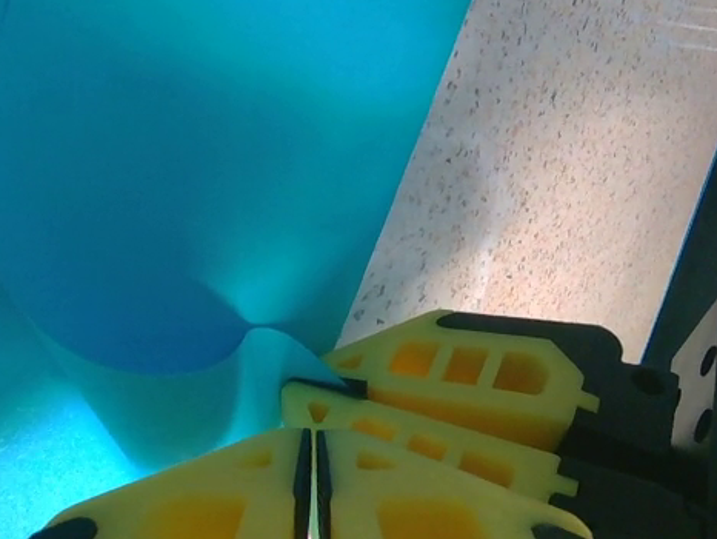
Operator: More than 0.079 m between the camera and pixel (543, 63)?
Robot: Yes
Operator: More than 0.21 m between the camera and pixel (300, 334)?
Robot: No
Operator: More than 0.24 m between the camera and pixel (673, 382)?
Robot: No
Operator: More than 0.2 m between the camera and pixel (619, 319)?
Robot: Yes
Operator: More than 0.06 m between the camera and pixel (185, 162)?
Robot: Yes
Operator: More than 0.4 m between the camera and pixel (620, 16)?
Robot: No
